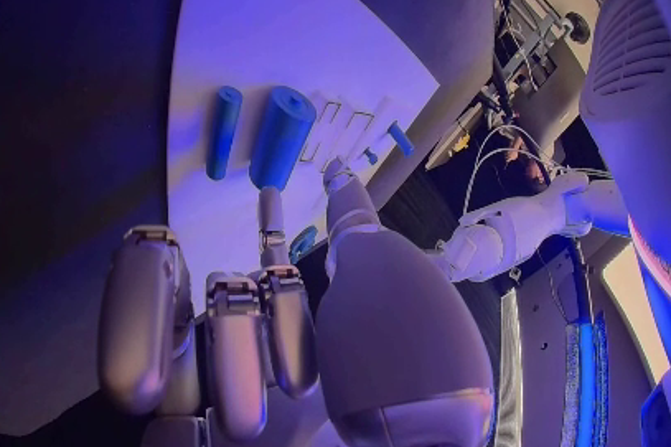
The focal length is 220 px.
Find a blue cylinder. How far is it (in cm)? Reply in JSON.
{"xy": [287, 119], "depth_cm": 12.2}
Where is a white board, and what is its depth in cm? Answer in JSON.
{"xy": [254, 18], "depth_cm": 8.7}
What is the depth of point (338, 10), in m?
0.111
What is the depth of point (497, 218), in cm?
33.6
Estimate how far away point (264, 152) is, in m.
0.139
